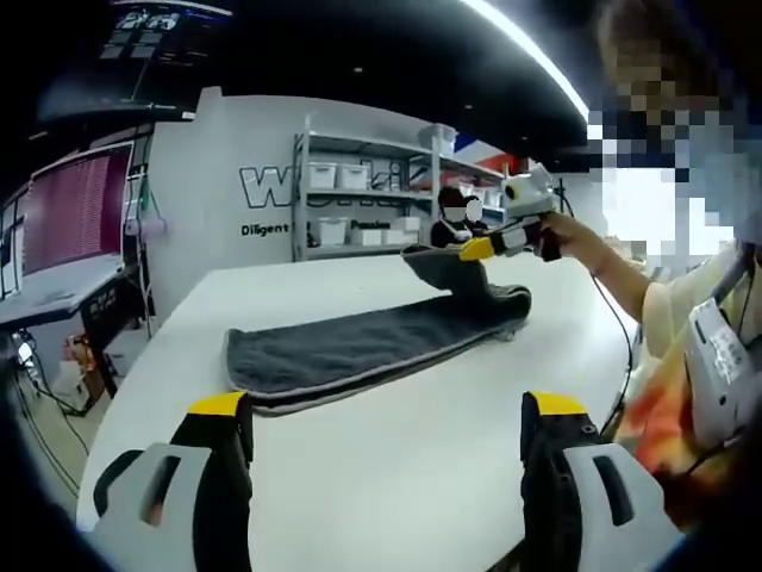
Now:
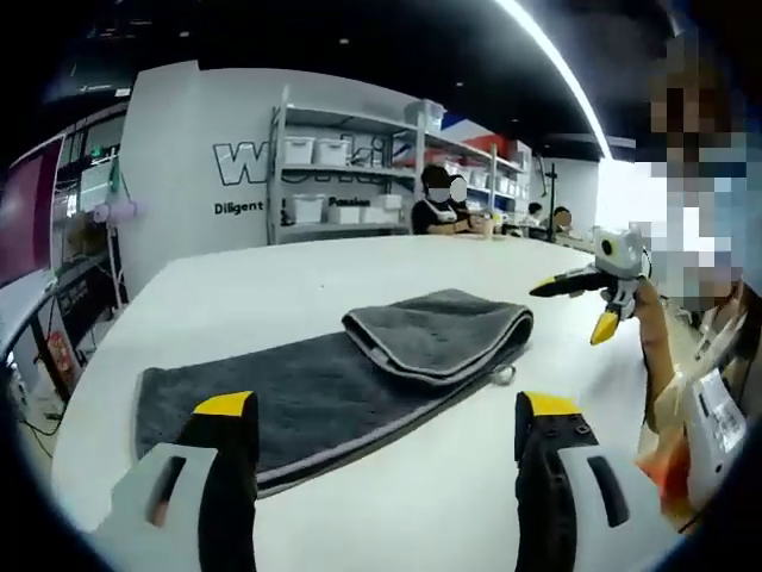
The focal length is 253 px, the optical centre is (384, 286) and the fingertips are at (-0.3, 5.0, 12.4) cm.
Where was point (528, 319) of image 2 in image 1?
[524, 295]
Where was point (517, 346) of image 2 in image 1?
[518, 319]
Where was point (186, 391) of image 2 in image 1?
[267, 344]
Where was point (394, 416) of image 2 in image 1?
[412, 354]
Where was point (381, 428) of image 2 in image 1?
[400, 362]
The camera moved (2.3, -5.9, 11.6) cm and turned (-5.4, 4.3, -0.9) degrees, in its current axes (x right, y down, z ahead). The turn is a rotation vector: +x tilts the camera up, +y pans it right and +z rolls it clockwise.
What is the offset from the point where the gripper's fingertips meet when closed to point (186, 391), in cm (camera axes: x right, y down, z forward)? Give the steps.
In image 1: (267, 344)
Lens distortion: too large to triangulate
Estimated depth ≈ 17.0 cm
Right of the camera ≈ -19.0 cm
Down from the camera ≈ 10.1 cm
From the fingertips = (right, down, depth) - fingertips = (-19.0, 10.1, 17.0) - (-0.3, 5.0, 12.4) = (-18.7, 5.1, 4.6) cm
Would closing now pinch that exact spot? no
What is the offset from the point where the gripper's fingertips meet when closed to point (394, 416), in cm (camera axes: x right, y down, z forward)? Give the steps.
In image 1: (412, 354)
Lens distortion: too large to triangulate
Estimated depth ≈ 19.3 cm
Right of the camera ≈ 0.8 cm
Down from the camera ≈ 11.0 cm
From the fingertips = (right, down, depth) - fingertips = (0.8, 11.0, 19.3) - (-0.3, 5.0, 12.4) = (1.1, 6.0, 6.9) cm
Would closing now pinch that exact spot? no
